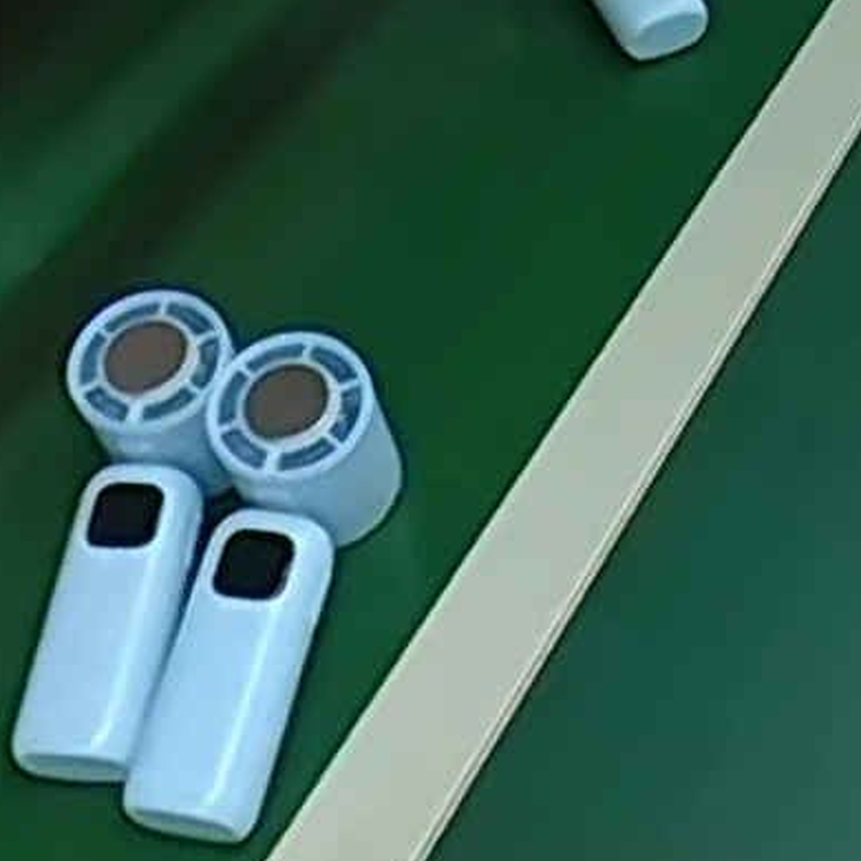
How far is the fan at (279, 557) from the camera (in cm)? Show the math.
Edge pixels: (328, 335), (217, 844)
True span ~ 16.5 cm
Apparent span = sqrt((328 - 217)**2 + (844 - 335)**2) = 521 px
Focal length ~ 1750 px
Depth = focal length * true span / apparent span = 1750 * 16.5 / 521 = 55.4 cm
